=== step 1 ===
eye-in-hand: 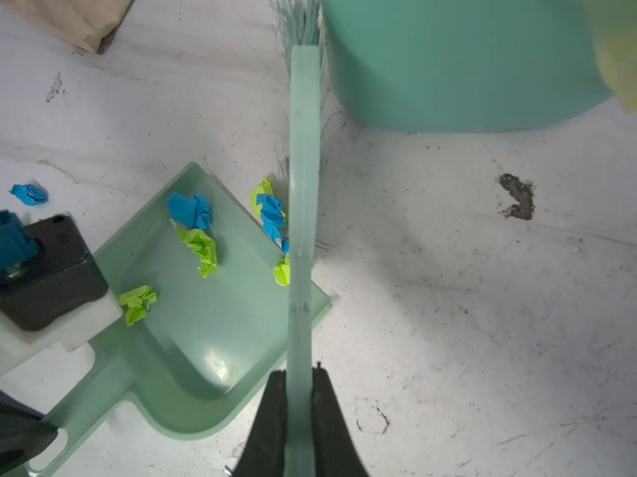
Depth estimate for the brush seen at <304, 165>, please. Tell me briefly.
Estimated at 3 inches.
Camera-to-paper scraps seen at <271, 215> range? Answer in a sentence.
It's 7 inches away.
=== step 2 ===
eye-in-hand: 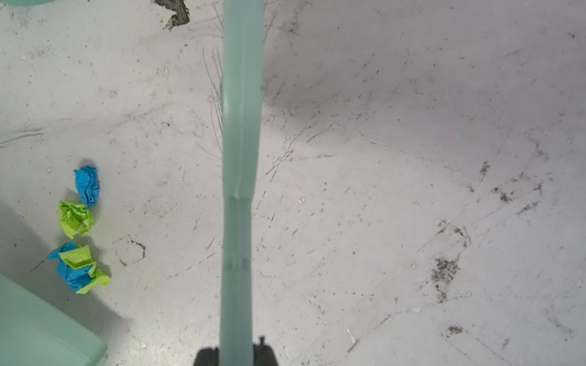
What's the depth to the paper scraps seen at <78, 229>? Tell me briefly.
Roughly 9 inches from the viewpoint.
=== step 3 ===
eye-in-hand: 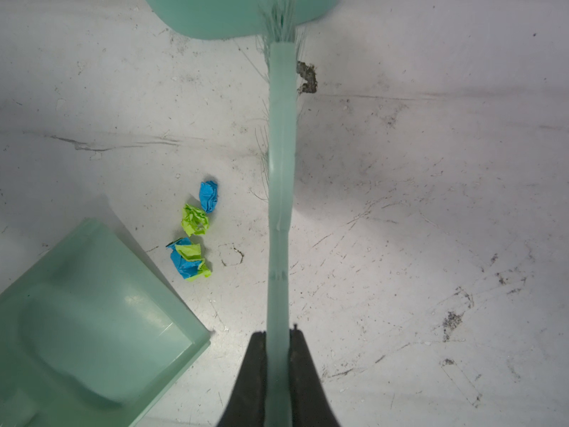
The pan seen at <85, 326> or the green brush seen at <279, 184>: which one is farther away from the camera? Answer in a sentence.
I'd go with the pan.
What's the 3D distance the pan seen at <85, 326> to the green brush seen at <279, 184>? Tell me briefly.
Just about 9 inches.
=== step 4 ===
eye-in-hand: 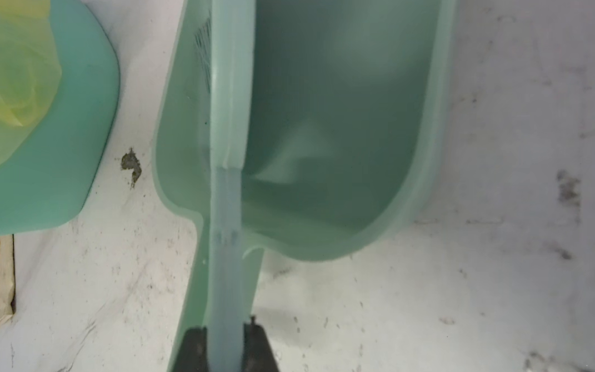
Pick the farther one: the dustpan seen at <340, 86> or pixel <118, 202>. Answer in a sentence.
That's pixel <118, 202>.
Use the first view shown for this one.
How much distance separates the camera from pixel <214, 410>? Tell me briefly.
7 inches from the camera.
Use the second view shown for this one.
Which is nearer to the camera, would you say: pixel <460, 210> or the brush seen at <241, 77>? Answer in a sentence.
The brush seen at <241, 77> is closest.
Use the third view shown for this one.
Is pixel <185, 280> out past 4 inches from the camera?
Yep.
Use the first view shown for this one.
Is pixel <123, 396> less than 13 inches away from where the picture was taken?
Yep.
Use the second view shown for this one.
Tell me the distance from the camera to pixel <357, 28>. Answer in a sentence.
It's about 10 inches away.
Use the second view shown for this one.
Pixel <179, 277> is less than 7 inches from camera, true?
Nope.
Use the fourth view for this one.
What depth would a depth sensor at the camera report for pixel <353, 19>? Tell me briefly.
Somewhere near 6 inches.
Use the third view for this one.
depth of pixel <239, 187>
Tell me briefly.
9 inches from the camera.
